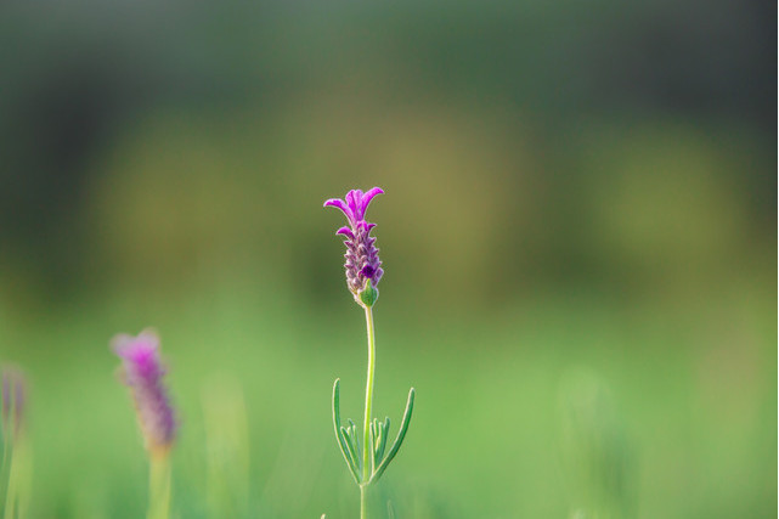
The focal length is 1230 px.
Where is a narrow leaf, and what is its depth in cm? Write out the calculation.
Position in the image: (339, 430)
Endpoints: (336, 379), (357, 484)
Size in pixels = √((357 − 336)² + (484 − 379)²) = 107 px
Real size ≈ 3.0 cm
Depth = focal length × real size / size in pixels = 1230 × 3.0 / 107 = 34.5 cm
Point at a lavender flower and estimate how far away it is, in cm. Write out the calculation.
Position in the image: (147, 389)
Endpoints: (133, 337), (164, 455)
Size in pixels = √((164 − 133)² + (455 − 337)²) = 122 px
Real size ≈ 4.1 cm
Depth = focal length × real size / size in pixels = 1230 × 4.1 / 122 = 41.3 cm
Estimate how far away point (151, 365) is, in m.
0.409
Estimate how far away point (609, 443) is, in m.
0.456
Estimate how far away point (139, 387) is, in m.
0.410
